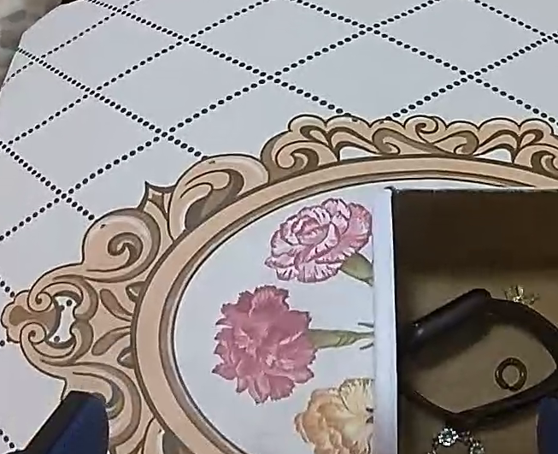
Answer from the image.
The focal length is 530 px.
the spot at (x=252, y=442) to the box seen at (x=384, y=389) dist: 9.0 centimeters
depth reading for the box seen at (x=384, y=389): 13.7 centimeters
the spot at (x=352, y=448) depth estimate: 19.7 centimeters
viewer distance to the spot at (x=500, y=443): 18.6 centimeters
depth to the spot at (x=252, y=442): 20.4 centimeters
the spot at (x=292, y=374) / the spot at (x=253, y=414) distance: 2.4 centimeters
